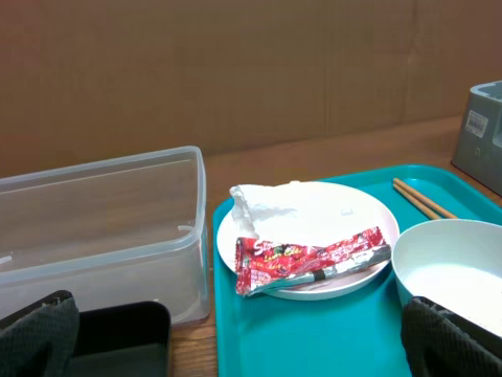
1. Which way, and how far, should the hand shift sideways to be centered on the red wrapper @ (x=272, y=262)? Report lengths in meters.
Something like 0.027 meters right.
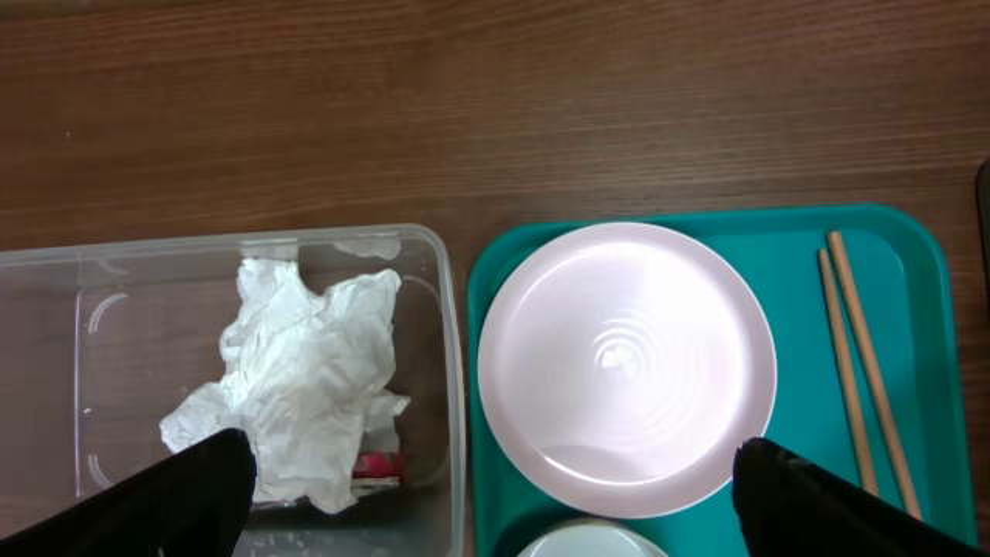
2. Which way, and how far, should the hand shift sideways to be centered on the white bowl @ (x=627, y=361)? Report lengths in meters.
Something like 0.088 meters right.
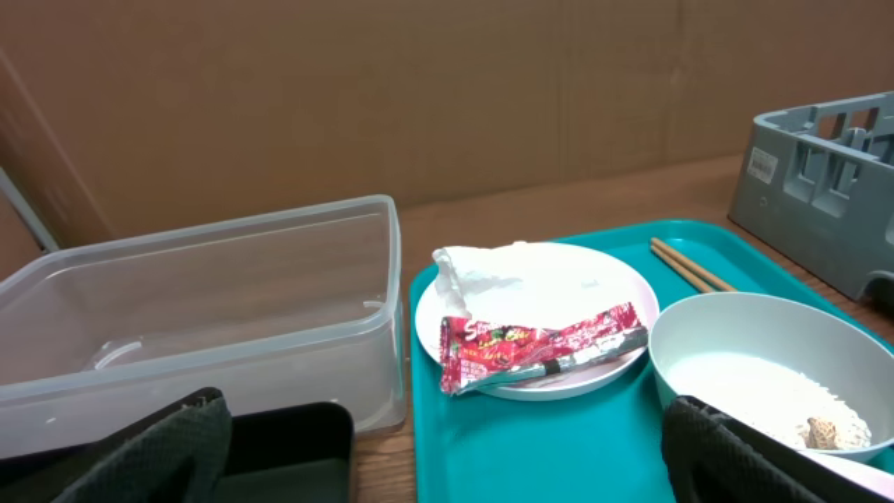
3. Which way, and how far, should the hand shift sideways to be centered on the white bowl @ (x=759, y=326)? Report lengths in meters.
Something like 0.197 meters right.
